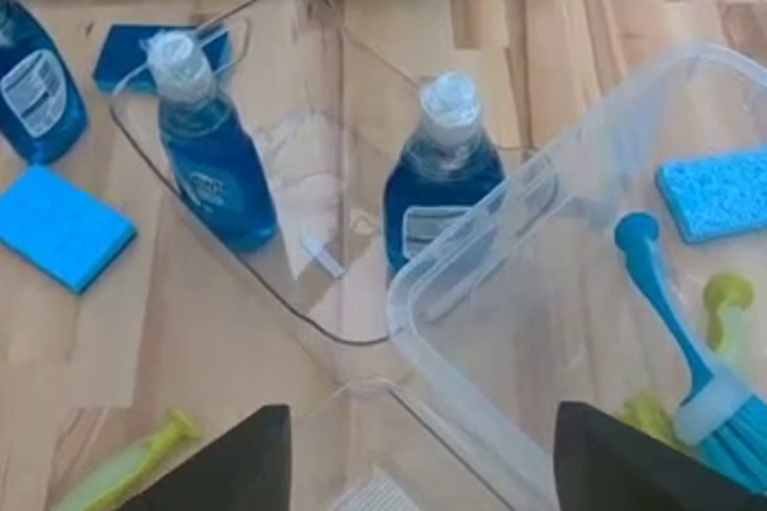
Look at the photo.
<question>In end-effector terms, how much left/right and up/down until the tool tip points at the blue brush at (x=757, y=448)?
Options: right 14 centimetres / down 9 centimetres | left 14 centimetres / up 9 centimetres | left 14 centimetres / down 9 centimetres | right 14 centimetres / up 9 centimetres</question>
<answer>right 14 centimetres / down 9 centimetres</answer>
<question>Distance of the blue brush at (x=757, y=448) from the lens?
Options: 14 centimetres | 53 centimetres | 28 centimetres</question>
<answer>28 centimetres</answer>
